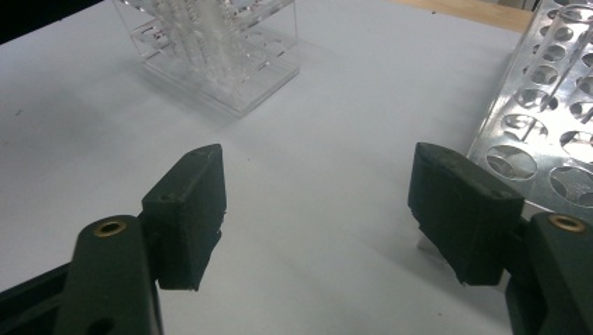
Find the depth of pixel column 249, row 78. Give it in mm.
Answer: 280 mm
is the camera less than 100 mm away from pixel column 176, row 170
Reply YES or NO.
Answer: YES
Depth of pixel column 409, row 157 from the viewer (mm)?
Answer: 223 mm
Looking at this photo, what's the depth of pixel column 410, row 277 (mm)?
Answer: 171 mm
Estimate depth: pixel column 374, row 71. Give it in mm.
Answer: 287 mm
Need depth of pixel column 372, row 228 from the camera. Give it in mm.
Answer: 191 mm
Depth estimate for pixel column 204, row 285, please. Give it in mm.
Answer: 175 mm
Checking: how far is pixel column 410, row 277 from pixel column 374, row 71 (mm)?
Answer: 192 mm
